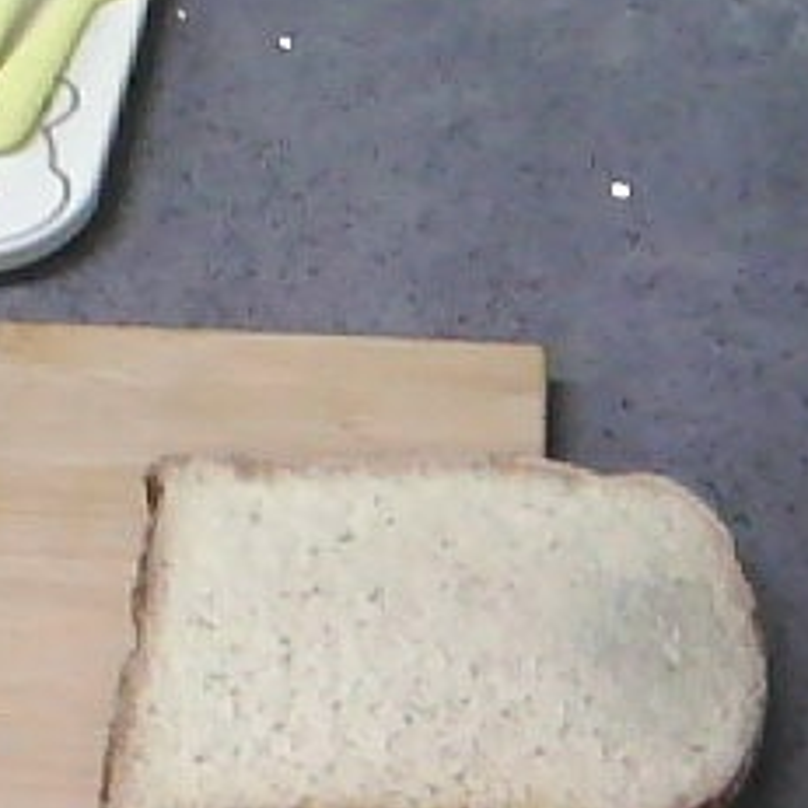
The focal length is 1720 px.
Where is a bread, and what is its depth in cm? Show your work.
Location: (435, 673)
Edges: (124, 675), (764, 675)
Span in pixels = 764 − 124 = 640 px
Actual span ≈ 13.7 cm
Depth = focal length × actual span / span in pixels = 1720 × 13.7 / 640 = 36.8 cm
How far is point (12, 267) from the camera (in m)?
0.512
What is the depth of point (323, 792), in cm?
35.2
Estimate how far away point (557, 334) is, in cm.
49.0
